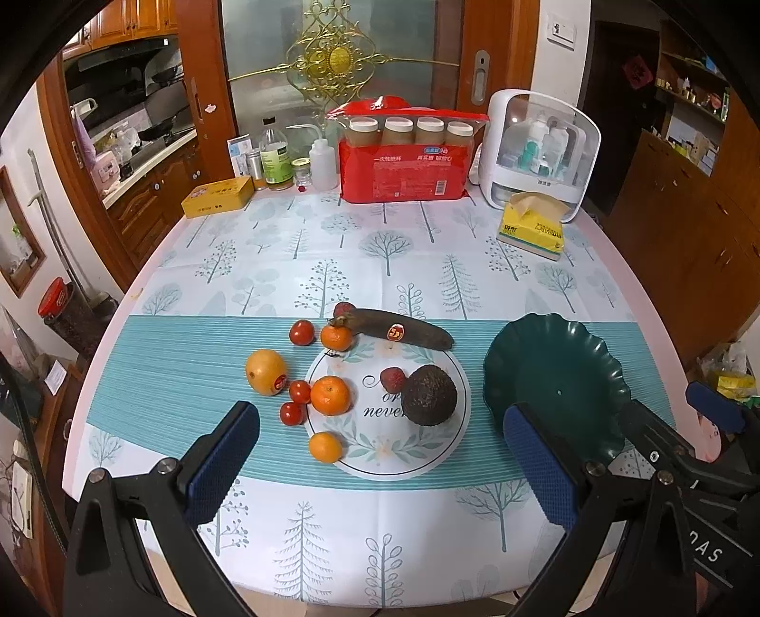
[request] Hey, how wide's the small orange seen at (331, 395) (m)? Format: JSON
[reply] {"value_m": 0.043}
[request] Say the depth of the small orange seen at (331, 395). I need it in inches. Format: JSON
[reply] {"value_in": 12.0}
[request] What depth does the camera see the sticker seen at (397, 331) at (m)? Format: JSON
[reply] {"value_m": 0.365}
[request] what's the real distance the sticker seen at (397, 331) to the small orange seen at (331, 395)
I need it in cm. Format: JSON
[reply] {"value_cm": 11.7}
